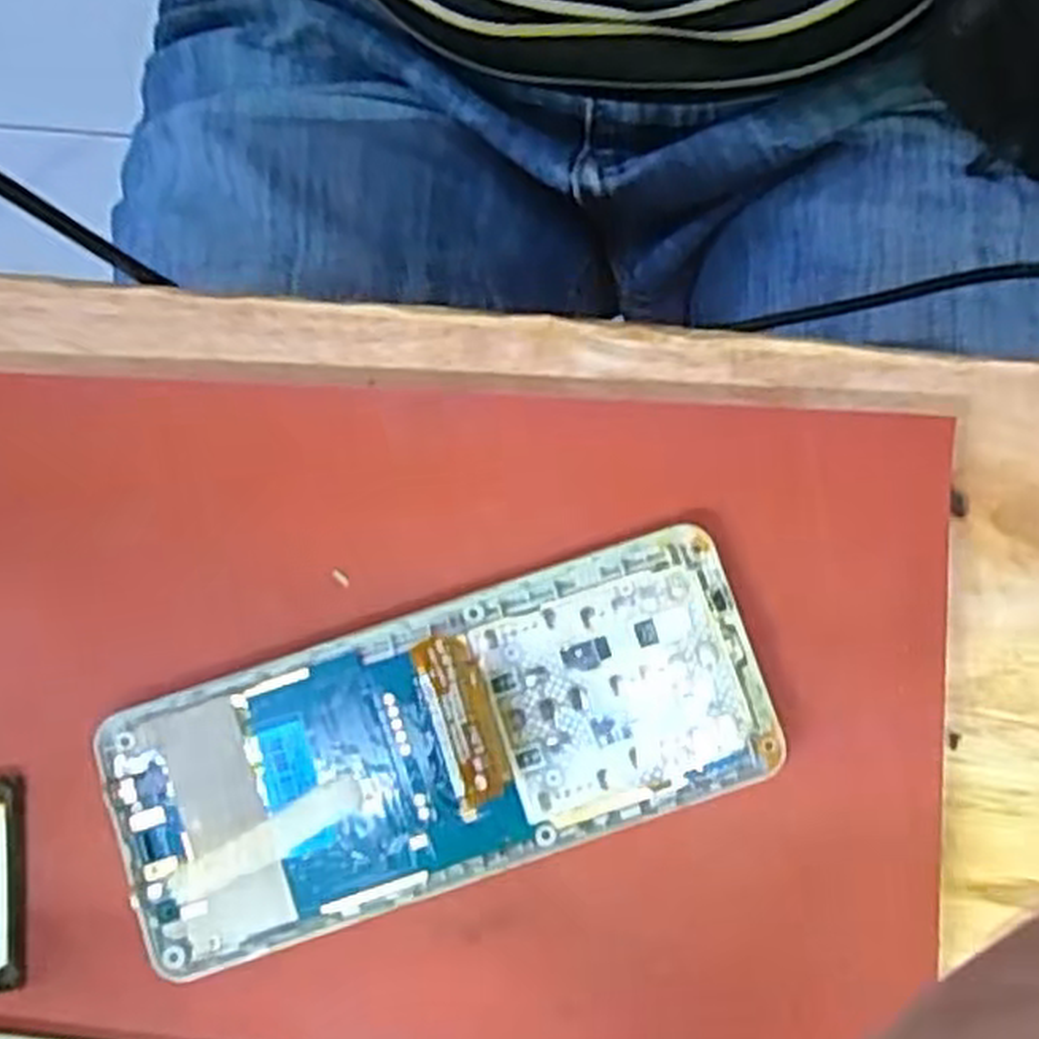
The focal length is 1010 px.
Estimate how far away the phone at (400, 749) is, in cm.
18.9
